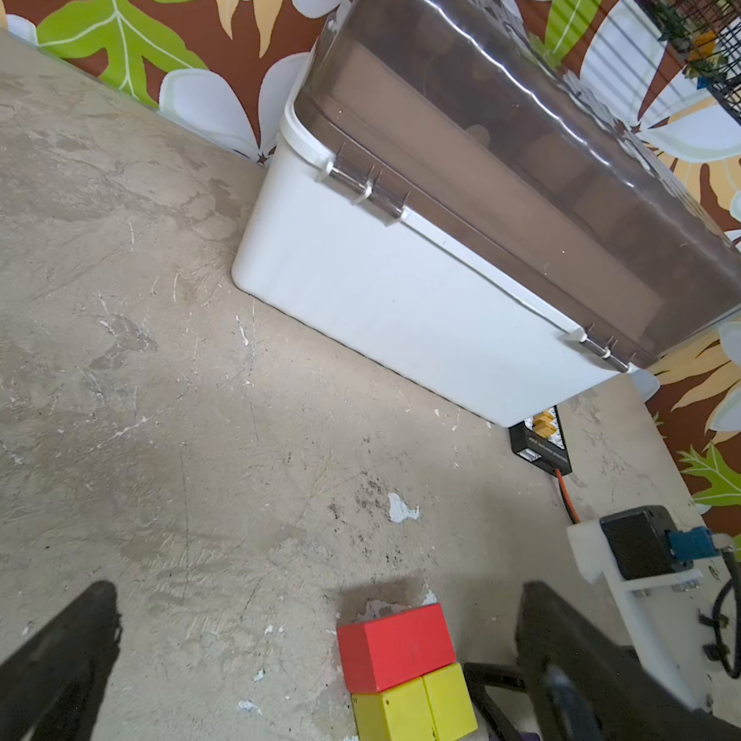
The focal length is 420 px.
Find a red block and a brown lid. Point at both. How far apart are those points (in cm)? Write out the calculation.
Red block: pixel (398, 648), depth ≈ 23.0 cm
Brown lid: pixel (431, 95), depth ≈ 22.4 cm
Difference across the image ≈ 28.0 cm
Depth difference = 23.0 - 22.4 = 0.6 cm
Total distance = sqrt(difference across the image^2 + depth difference^2) = sqrt(28.0^2 + 0.6^2) = 28.0 cm
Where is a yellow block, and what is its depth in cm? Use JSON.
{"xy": [393, 718], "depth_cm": 21.1}
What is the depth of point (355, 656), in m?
0.230
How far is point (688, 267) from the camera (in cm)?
27.2
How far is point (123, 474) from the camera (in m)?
0.231
